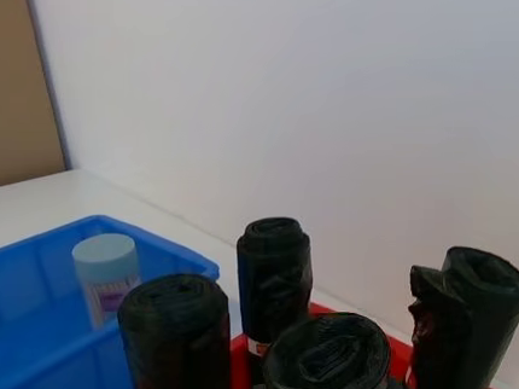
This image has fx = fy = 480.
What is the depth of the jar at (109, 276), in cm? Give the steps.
Physical size ≈ 4.7 cm
Edge pixels: (81, 286), (139, 267)
Size in pixels = √((139 − 81)² + (286 − 267)²) = 61 px
Depth = focal length × physical size ÷ size in pixels = 480 × 4.7 ÷ 61 = 37.0 cm
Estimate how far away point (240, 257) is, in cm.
26.0
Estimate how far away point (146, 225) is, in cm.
61.6
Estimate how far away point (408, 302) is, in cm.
43.3
